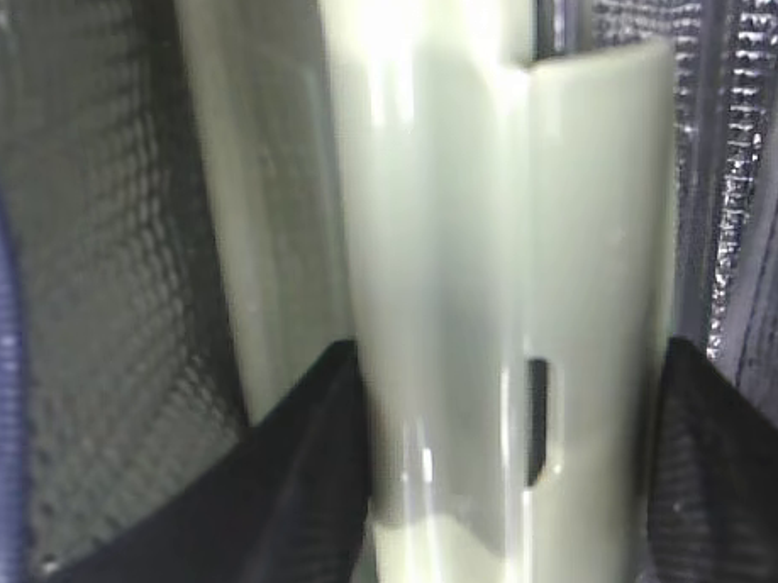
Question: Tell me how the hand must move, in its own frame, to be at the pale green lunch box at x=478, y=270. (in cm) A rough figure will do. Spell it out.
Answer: left zero centimetres; up three centimetres; back two centimetres

